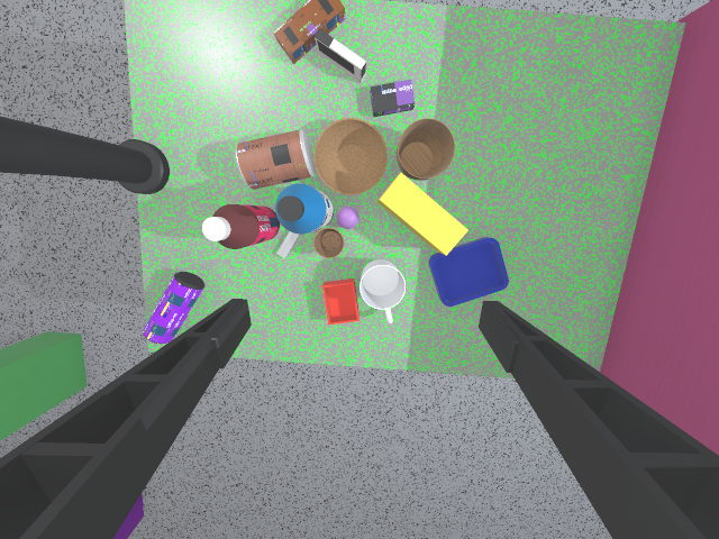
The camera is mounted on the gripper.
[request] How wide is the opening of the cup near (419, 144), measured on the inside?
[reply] 0.082 meters
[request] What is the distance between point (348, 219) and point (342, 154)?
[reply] 0.117 meters
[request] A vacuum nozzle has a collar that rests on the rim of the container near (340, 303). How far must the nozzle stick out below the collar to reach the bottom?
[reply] 0.028 meters
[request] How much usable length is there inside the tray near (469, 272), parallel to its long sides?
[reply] 0.110 meters
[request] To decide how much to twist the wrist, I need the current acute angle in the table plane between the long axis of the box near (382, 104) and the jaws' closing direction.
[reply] 10°
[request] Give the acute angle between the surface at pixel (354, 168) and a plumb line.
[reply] 89°
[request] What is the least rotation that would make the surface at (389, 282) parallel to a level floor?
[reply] 1°
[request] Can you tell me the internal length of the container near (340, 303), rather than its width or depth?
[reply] 0.068 meters
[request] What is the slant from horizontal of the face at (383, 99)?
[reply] 0°
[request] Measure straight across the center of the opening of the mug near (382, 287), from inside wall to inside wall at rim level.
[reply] 0.073 meters
